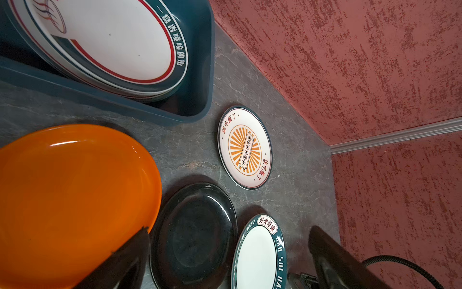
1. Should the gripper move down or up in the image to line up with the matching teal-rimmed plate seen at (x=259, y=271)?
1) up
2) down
2
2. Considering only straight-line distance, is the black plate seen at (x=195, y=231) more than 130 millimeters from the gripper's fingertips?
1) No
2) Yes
2
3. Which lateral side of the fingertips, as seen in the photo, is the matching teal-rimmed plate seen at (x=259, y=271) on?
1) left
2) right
2
